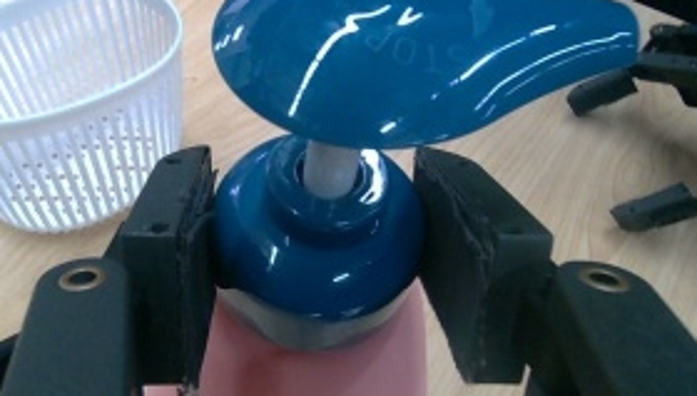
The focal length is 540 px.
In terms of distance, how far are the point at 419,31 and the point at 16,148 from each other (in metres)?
0.226

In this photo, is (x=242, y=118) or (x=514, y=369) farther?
(x=242, y=118)

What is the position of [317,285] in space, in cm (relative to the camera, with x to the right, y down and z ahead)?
(-0.5, 1.4, 8.5)

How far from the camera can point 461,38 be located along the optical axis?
6.3 cm

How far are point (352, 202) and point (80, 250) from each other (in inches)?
9.98

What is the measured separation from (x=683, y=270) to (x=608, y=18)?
32.4cm

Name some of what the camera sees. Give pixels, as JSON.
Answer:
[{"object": "white slotted basket", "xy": [43, 105]}]

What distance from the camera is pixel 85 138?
9.42 inches

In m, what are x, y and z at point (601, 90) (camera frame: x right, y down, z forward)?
(0.168, -0.072, 0.388)

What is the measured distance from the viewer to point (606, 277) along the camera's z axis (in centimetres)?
7.8

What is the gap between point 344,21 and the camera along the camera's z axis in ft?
0.207

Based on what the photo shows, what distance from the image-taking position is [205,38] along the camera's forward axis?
40.5 cm

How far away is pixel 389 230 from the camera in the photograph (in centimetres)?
9.1

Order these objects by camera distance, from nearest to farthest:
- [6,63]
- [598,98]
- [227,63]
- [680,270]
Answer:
1. [227,63]
2. [6,63]
3. [680,270]
4. [598,98]

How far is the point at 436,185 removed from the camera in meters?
0.098

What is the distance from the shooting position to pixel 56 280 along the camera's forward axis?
0.068m

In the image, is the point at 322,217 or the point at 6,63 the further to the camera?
the point at 6,63

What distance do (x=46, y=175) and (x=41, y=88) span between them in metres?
0.081
